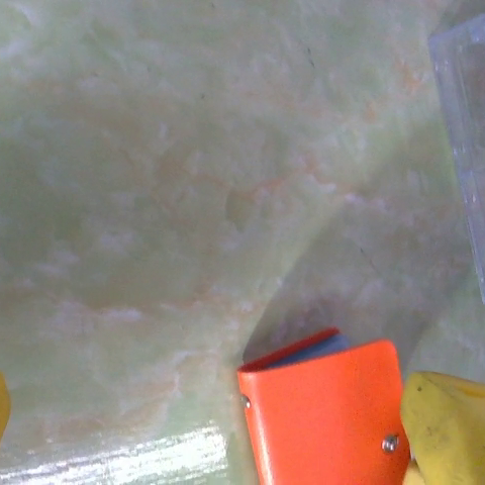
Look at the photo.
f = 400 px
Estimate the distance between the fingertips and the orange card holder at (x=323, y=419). About 4.3 in from the orange card holder at (x=323, y=419).
